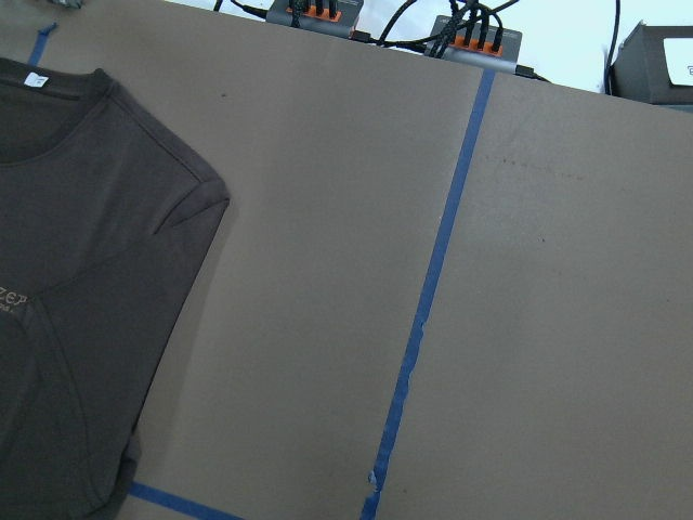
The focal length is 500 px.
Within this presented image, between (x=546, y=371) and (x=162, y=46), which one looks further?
(x=162, y=46)

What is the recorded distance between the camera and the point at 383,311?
389mm

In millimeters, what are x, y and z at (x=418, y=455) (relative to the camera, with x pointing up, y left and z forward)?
(-144, -51, 364)

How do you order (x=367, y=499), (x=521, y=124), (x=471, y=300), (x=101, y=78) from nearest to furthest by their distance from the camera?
(x=367, y=499) → (x=471, y=300) → (x=521, y=124) → (x=101, y=78)

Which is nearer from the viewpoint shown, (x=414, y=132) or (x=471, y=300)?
(x=471, y=300)

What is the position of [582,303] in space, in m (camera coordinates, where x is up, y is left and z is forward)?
(-0.035, -0.178, 0.381)

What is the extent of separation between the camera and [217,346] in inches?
15.42

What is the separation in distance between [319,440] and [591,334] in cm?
21.8

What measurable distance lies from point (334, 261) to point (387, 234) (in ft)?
0.157

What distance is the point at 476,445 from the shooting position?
1.193ft

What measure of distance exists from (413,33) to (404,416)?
0.394m

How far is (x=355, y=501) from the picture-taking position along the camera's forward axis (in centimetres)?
36.0

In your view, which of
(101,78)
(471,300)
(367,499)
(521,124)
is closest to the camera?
(367,499)

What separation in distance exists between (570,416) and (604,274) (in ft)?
0.363

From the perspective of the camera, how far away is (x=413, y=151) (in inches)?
16.40

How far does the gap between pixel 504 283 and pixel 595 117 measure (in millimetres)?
160

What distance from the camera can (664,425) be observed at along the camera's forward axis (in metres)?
0.359

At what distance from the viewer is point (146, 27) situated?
1.505ft

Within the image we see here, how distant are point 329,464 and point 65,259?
271 mm

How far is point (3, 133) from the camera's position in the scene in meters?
0.445

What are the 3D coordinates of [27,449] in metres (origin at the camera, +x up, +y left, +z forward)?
(-0.146, 0.245, 0.381)

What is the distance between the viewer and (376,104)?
1.403 ft

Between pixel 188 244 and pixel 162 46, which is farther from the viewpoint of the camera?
pixel 162 46
